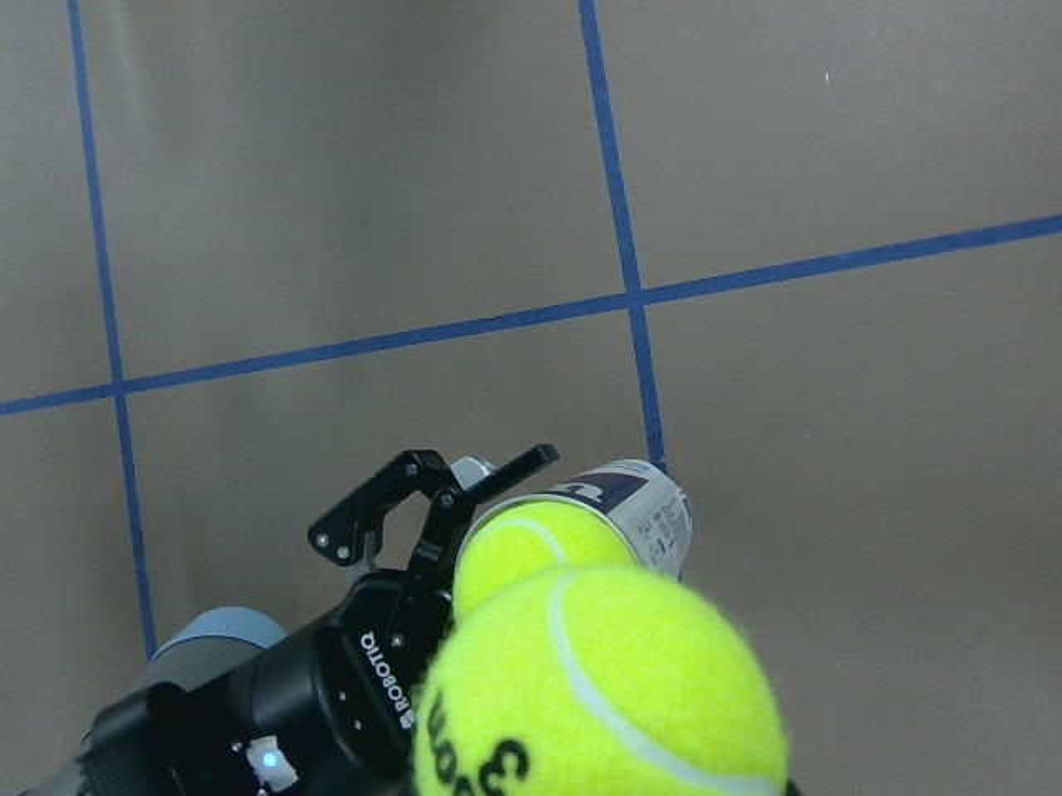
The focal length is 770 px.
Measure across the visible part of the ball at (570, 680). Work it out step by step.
True size ≈ 5.5 cm
Edges: (425, 680), (765, 680)
Size in pixels = 765 - 425 = 340 px
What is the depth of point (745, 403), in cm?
46.9
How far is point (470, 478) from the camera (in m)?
0.303
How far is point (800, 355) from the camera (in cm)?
46.0
